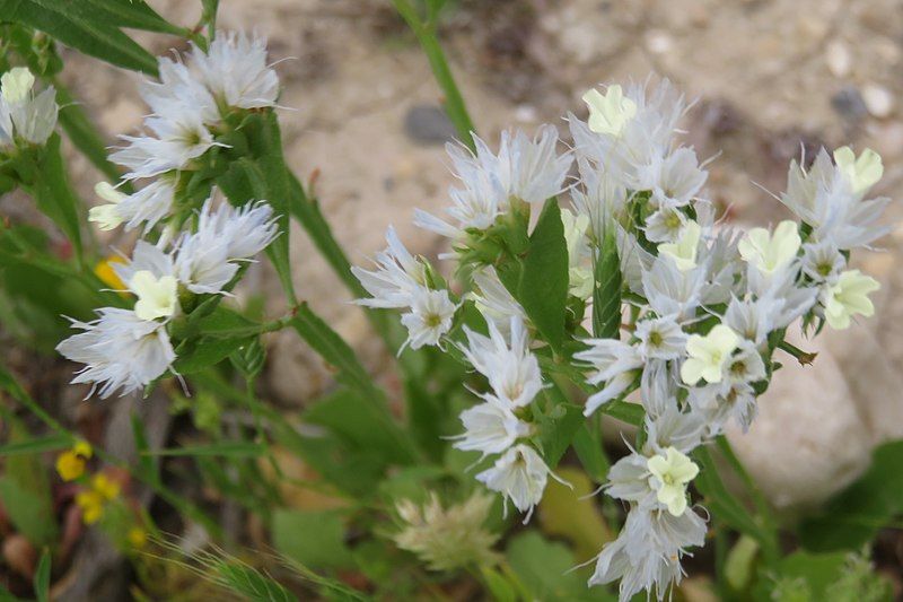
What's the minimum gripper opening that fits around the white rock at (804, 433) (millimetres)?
64 mm
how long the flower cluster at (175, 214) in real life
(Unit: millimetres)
Approximately 92 mm.
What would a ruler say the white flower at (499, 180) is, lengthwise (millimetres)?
Roughly 38 mm at its longest.
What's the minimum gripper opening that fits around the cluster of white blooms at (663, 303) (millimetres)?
Around 118 mm across.
